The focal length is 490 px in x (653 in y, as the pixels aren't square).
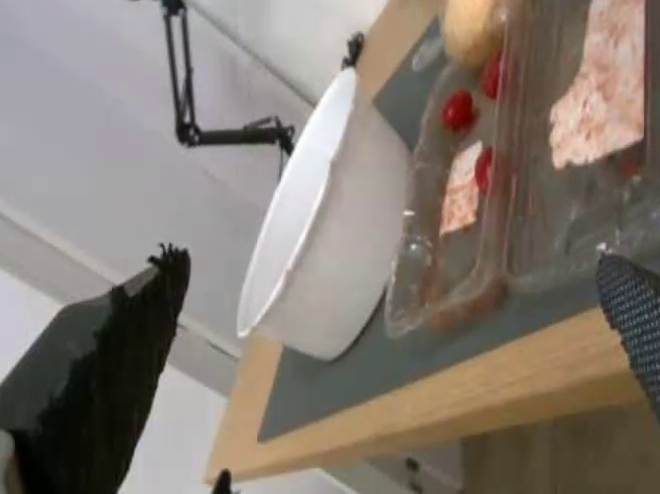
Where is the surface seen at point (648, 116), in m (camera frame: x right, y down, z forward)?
(0.168, -0.052, 0.250)

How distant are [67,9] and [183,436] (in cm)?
82.2

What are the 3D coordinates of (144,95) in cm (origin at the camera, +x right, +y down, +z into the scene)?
(-48.4, -29.9, 132.2)

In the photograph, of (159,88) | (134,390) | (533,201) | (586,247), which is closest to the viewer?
(134,390)

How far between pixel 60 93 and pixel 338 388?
1.091 metres

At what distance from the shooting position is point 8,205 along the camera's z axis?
1.090 meters

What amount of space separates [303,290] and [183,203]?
101.9cm

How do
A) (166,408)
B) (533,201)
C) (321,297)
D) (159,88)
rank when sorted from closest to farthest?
(533,201), (321,297), (166,408), (159,88)

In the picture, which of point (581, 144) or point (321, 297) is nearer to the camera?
point (581, 144)

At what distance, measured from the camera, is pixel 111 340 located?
0.092 metres

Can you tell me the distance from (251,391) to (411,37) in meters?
0.461

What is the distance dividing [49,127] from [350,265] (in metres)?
1.061

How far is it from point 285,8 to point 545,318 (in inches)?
36.75

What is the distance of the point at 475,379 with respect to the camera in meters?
0.301

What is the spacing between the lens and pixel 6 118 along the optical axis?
1160 millimetres

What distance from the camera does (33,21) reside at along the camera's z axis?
122.4 centimetres

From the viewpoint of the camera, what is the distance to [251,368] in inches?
31.17

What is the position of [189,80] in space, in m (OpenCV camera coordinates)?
(-0.283, -0.253, 1.021)

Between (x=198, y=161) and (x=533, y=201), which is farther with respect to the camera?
(x=198, y=161)

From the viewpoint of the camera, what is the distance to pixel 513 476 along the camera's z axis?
1.302 meters

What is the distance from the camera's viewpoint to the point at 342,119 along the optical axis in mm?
553

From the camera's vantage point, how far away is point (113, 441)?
0.092m

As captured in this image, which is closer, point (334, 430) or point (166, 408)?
point (334, 430)
